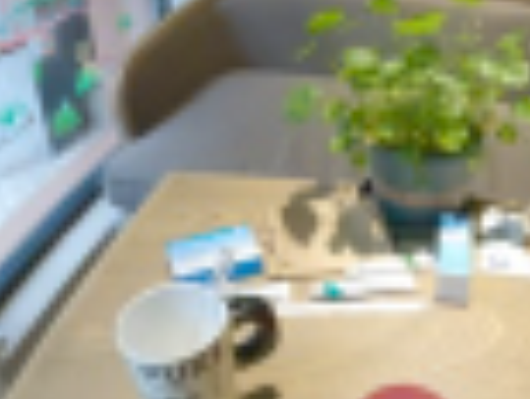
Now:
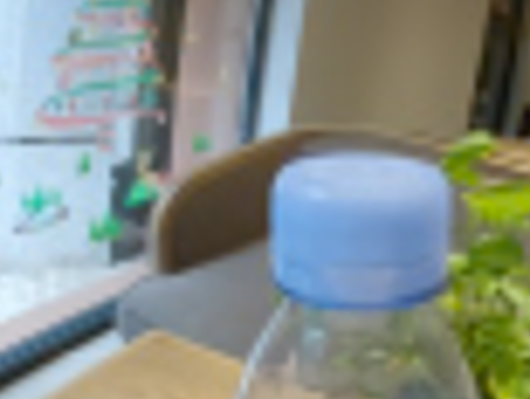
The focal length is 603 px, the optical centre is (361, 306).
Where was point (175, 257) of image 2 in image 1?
[137, 123]
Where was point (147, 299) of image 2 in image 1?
[127, 163]
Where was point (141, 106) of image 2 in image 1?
[69, 7]
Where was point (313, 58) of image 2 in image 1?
out of view
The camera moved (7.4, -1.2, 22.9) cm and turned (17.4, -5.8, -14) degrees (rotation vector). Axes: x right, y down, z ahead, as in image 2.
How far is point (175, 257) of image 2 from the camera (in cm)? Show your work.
In image 1: (137, 123)
Lens distortion: too large to triangulate
Estimated depth ≈ 129.5 cm
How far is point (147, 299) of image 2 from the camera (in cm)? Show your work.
In image 1: (127, 163)
Lens distortion: too large to triangulate
Estimated depth ≈ 117.6 cm
